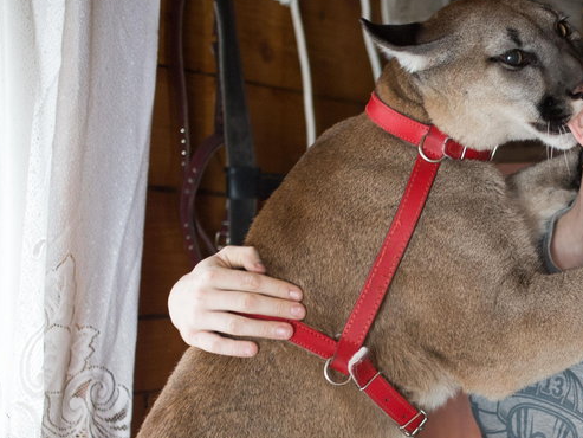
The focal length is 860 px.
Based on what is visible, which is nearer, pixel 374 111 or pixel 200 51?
pixel 374 111

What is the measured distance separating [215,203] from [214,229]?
87 millimetres

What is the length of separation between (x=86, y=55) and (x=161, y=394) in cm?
87

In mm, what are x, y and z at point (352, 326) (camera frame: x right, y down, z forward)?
(134, 233, 1862)

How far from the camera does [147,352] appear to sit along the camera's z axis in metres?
2.65

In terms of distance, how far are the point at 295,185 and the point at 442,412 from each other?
2.56 ft

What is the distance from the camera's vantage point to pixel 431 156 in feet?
6.47

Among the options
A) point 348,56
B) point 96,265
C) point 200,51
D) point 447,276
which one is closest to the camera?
point 447,276

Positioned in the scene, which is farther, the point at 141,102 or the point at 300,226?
the point at 141,102

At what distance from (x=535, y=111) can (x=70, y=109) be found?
1.13 meters

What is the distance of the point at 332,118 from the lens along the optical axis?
3.38 metres

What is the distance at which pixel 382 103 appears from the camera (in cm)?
208

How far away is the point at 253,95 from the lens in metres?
3.02

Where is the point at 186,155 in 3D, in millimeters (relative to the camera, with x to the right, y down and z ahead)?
(-324, -195, 2665)

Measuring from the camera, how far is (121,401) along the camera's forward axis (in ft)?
7.40

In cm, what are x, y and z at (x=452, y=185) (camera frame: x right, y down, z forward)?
(37, -8, 197)

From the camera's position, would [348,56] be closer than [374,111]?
No

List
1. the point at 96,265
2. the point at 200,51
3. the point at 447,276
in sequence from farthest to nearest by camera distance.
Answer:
the point at 200,51
the point at 96,265
the point at 447,276

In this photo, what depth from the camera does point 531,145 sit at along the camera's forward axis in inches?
113

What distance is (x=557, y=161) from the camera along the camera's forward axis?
2274 millimetres

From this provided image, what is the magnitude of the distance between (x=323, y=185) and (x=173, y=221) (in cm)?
84

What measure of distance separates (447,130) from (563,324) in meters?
0.53

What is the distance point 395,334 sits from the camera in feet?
6.30
